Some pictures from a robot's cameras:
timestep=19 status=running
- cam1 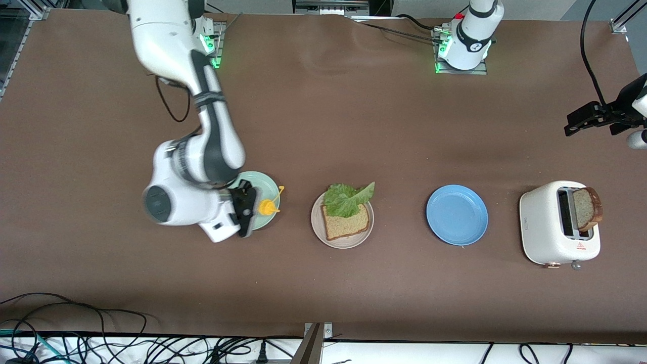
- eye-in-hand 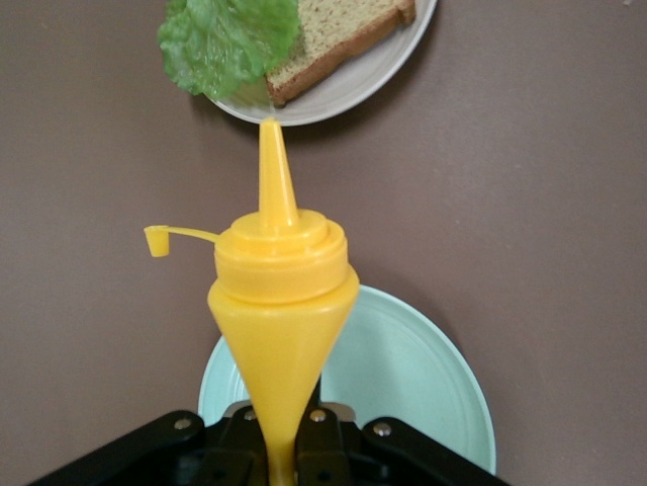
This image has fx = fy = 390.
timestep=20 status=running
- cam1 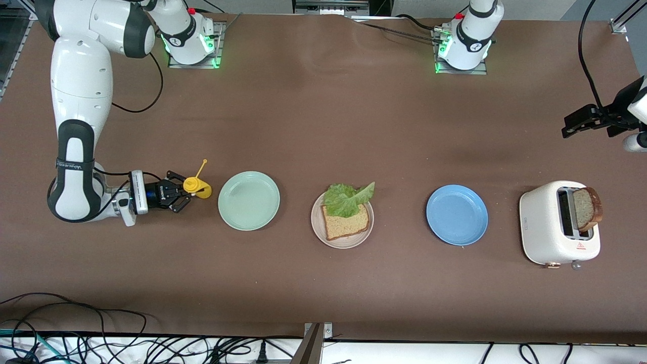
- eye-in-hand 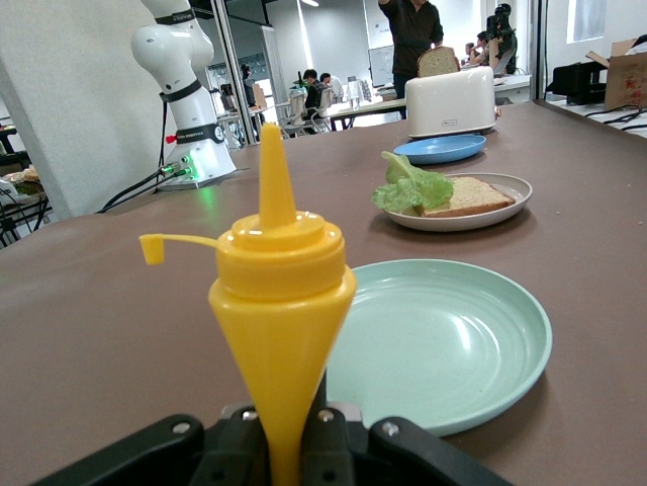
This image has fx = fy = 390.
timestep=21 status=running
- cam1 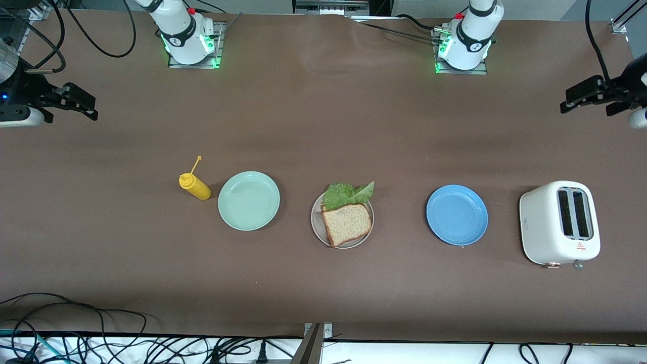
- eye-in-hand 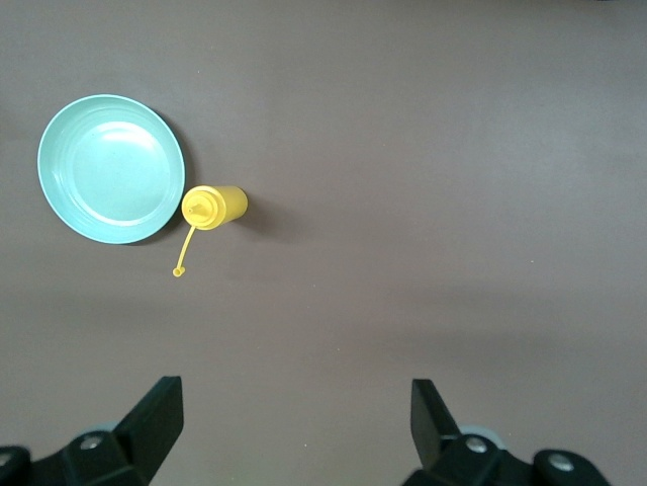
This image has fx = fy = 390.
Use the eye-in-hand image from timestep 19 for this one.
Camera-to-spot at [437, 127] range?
about 267 millimeters
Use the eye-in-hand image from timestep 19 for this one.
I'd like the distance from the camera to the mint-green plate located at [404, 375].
about 257 millimeters
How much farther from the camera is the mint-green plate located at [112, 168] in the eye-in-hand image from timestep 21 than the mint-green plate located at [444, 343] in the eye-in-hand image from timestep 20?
260 millimeters
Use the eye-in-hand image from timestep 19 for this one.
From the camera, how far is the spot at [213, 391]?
about 285 millimeters
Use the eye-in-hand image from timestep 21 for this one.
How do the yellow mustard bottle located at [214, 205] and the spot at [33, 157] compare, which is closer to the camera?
the yellow mustard bottle located at [214, 205]
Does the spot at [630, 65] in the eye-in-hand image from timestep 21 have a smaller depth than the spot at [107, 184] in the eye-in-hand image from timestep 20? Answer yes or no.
yes
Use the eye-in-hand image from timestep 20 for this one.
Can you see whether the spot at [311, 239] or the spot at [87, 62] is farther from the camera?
the spot at [87, 62]
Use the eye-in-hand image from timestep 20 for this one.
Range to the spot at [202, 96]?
about 1030 millimeters
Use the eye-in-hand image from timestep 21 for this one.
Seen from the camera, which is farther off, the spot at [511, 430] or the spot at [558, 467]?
the spot at [511, 430]
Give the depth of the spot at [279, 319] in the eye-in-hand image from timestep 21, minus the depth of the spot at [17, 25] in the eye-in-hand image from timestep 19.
196 millimeters
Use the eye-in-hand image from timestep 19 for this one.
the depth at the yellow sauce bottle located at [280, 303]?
about 102 millimeters
